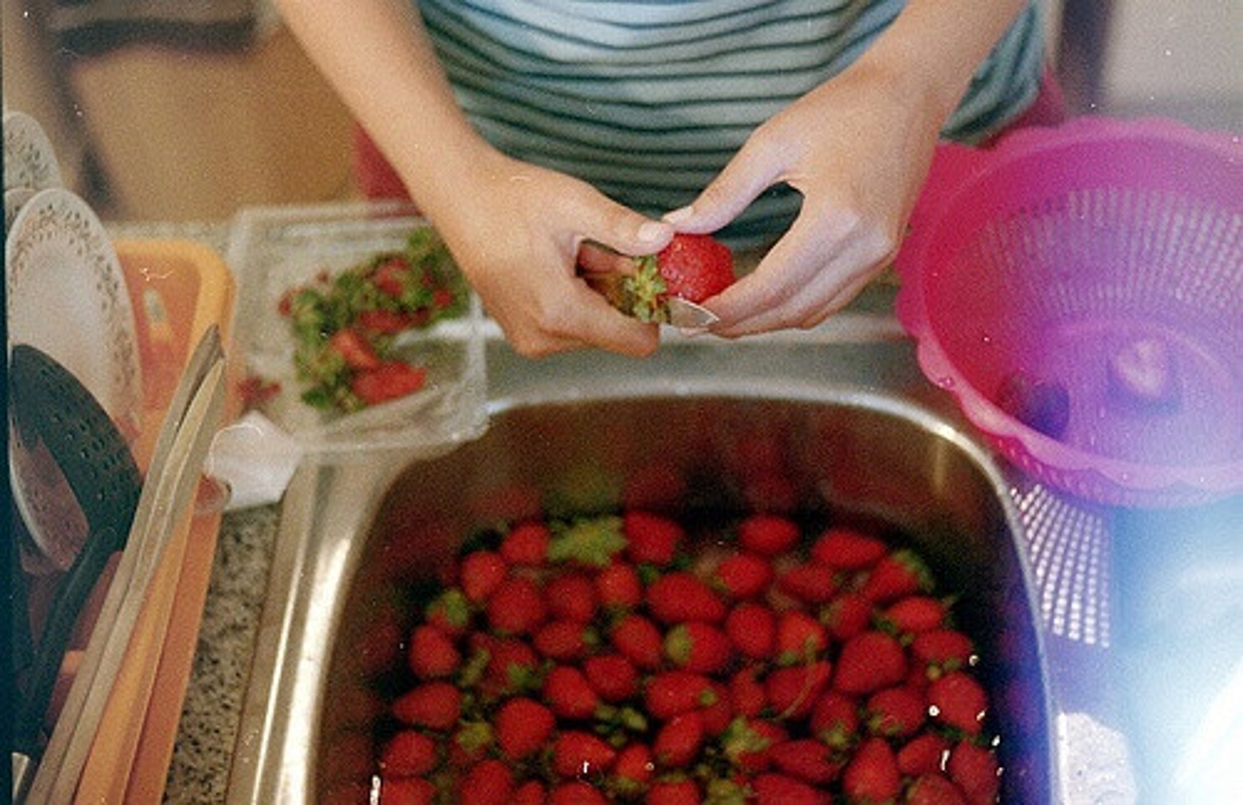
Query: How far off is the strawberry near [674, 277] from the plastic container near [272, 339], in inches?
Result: As the crow flies, the plastic container near [272, 339] to the strawberry near [674, 277] is 8.8 inches.
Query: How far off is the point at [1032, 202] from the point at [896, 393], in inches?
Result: As the crow flies, the point at [896, 393] to the point at [1032, 202] is 5.0 inches.
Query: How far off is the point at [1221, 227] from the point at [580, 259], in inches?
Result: As the crow flies, the point at [580, 259] to the point at [1221, 227] is 13.1 inches.
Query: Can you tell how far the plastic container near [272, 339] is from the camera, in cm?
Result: The plastic container near [272, 339] lies at roughly 102.0 centimeters from the camera.
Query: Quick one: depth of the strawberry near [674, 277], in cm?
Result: The estimated depth of the strawberry near [674, 277] from the camera is 92.5 centimeters.
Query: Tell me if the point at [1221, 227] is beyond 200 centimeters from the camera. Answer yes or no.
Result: no
